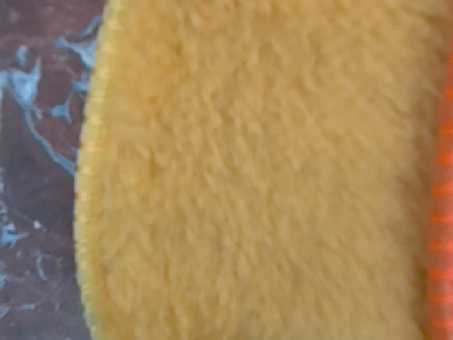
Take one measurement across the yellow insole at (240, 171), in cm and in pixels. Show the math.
True size ≈ 6.3 cm
Edges: (78, 161), (429, 183)
Apparent size = sqrt((429 - 78)^2 + (183 - 161)^2) = 352 px
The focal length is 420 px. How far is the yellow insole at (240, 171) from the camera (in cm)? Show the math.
Distance = focal length * true size / apparent size = 420 * 6.3 / 352 = 7.5 cm
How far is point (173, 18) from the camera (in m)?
0.071
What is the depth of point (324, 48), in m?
0.071
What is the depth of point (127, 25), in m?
0.071
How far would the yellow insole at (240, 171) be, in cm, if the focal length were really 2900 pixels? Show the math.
Distance = focal length * true size / apparent size = 2900 * 6.3 / 352 = 51.9 cm
